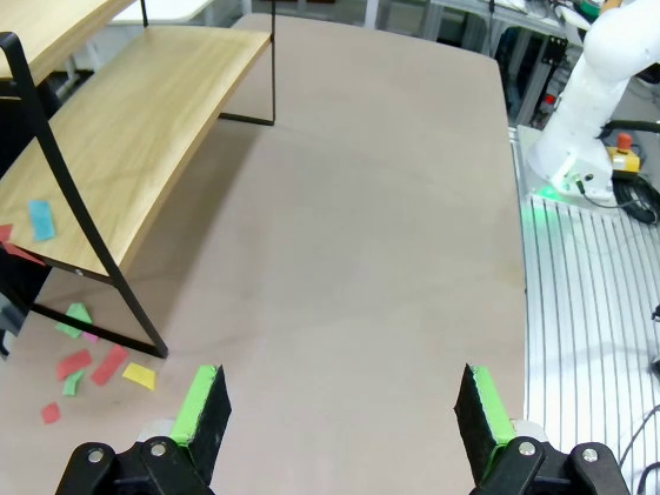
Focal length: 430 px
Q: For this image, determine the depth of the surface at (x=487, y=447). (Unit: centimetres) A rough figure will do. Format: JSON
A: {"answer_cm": 10}
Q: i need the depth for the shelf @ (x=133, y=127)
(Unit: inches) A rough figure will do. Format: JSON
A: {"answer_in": 16}
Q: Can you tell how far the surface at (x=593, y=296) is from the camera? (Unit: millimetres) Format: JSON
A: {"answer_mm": 681}
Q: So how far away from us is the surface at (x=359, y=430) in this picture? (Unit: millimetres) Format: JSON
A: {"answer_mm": 398}
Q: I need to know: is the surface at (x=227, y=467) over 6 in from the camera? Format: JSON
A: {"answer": true}
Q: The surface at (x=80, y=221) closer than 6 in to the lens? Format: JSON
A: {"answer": false}
